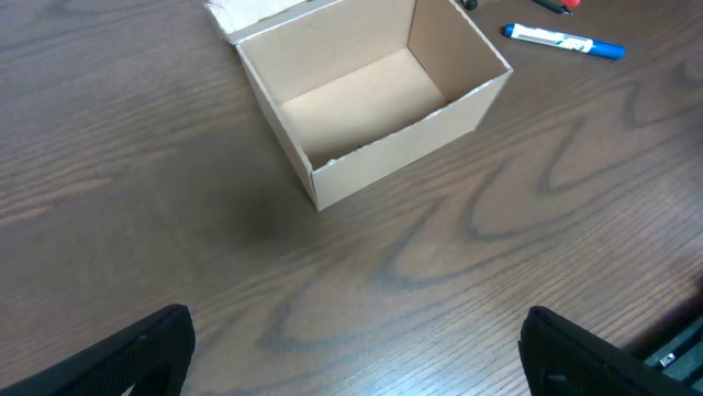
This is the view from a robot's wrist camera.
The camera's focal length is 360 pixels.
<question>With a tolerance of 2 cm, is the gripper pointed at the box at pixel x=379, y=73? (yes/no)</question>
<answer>no</answer>
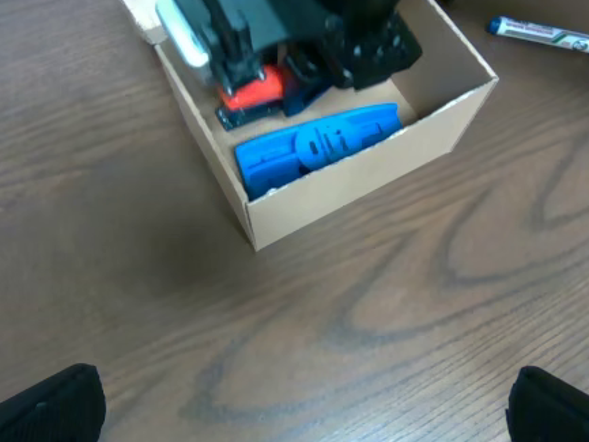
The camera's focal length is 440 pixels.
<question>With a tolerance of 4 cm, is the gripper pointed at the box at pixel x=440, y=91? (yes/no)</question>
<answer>no</answer>
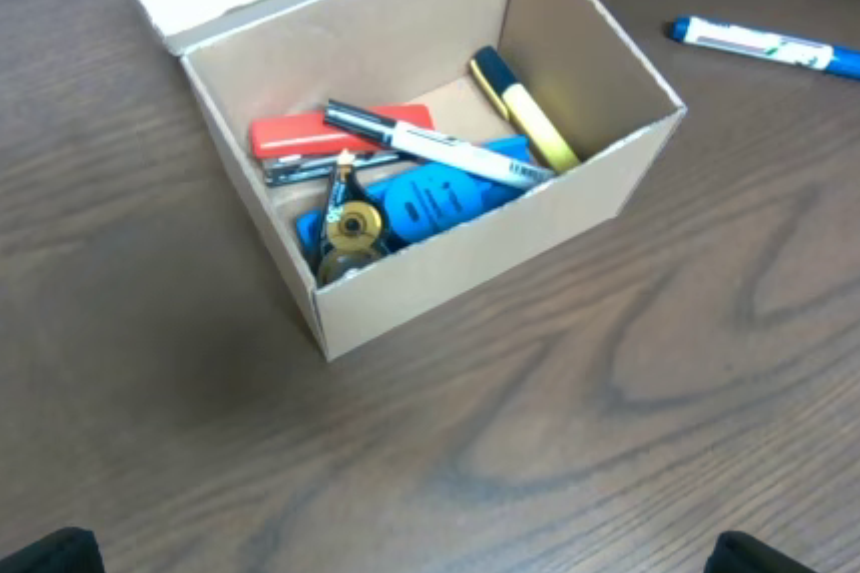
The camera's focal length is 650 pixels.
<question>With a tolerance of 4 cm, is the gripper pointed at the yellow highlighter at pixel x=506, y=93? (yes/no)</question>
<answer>no</answer>
